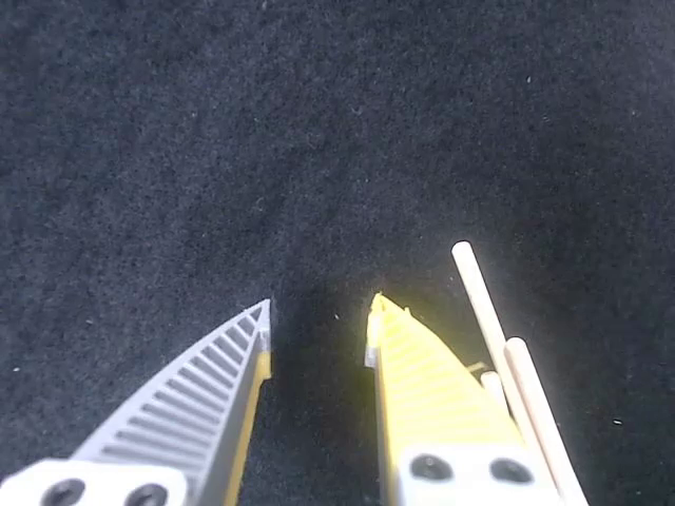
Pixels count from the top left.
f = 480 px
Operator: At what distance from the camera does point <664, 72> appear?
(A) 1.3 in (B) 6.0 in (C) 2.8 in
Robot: (B)
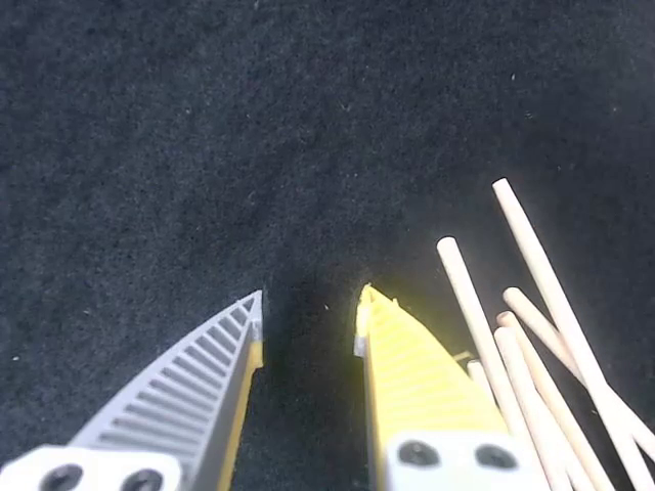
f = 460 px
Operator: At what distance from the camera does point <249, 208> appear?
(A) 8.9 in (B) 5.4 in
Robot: (B)
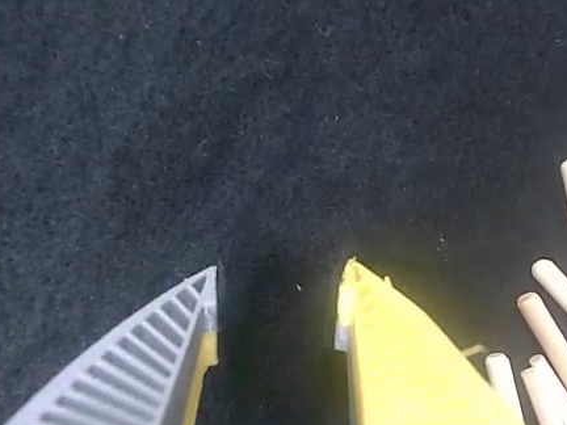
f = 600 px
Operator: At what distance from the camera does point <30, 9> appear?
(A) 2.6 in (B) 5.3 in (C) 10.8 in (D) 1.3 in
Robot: (B)
